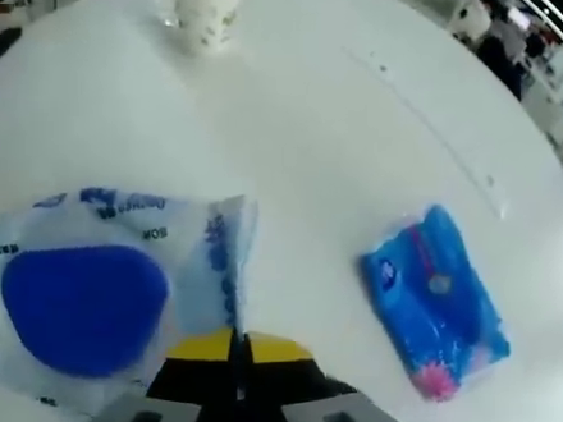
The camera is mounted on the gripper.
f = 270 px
<question>Where along the depth axis is point (253, 73), counting from the camera, in inches? Leave out the unit.</question>
<answer>9.7</answer>
<question>Is point (385, 296) less than 11 inches from the camera? True or false?</question>
<answer>True</answer>
<question>Tell me the distance from the viewpoint to point (456, 260). [inches] Leave out the unit.</question>
<answer>5.8</answer>
<question>I want to know how far point (26, 238) is from the camera. [inches] Leave out the unit.</question>
<answer>4.9</answer>
<question>Depth estimate for point (251, 198), please. [inches] Leave out the unit.</question>
<answer>7.1</answer>
<question>Which lies at the greater depth: point (94, 319) or point (293, 325)?</question>
<answer>point (293, 325)</answer>
<question>Report the point-to-point distance between point (385, 296) and point (94, 319). [inches] Leave out the unit.</question>
<answer>6.9</answer>
